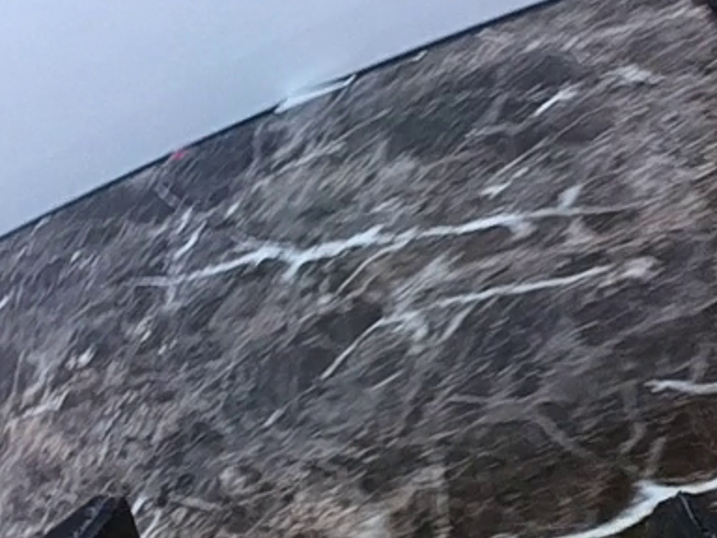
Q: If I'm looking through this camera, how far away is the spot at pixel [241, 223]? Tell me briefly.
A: The range from the camera to the spot at pixel [241, 223] is 41.1 centimetres.
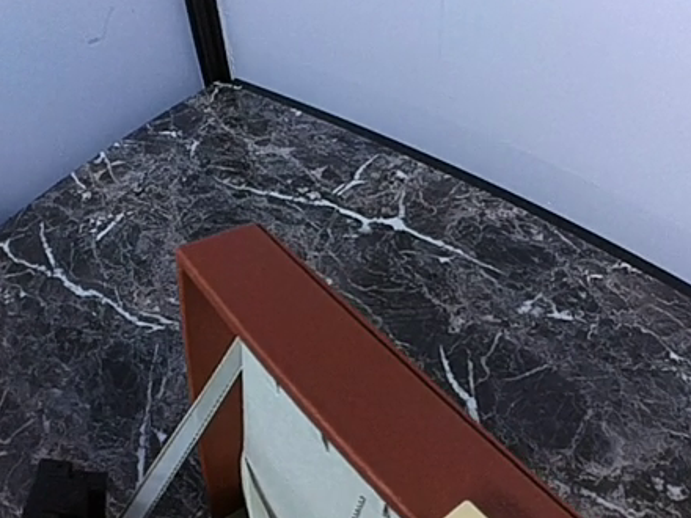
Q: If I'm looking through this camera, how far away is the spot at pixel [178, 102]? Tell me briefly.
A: The range from the camera to the spot at pixel [178, 102] is 69.7 centimetres.
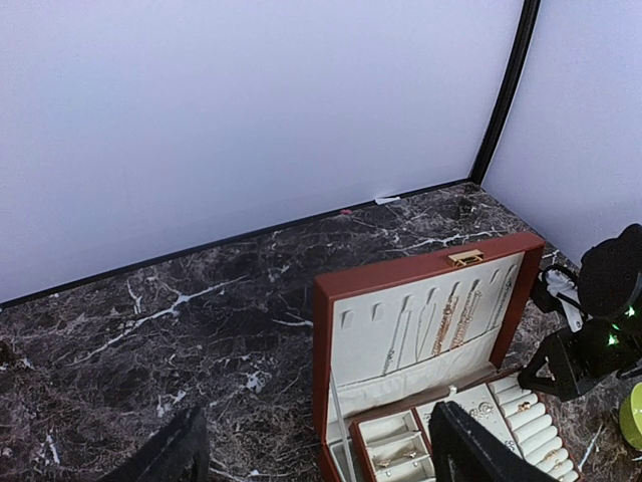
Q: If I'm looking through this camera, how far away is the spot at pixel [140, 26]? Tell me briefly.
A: The range from the camera to the spot at pixel [140, 26] is 31.9 centimetres.
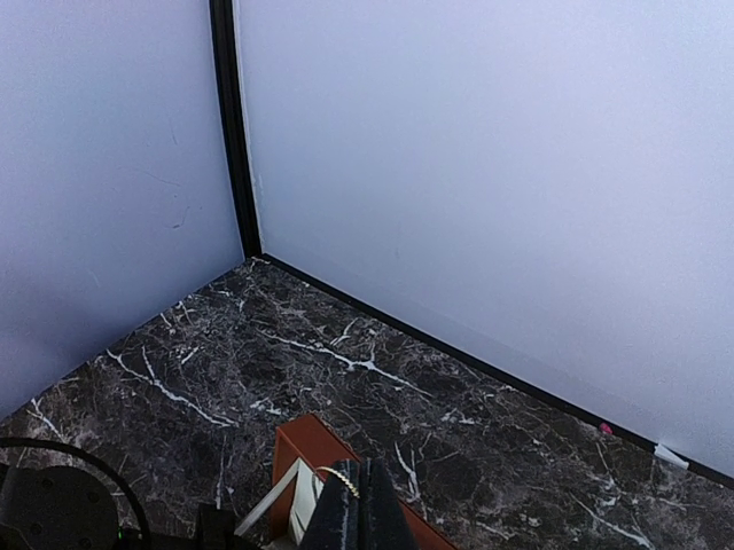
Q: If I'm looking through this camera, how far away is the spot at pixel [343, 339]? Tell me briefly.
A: The range from the camera to the spot at pixel [343, 339] is 59.3 centimetres.
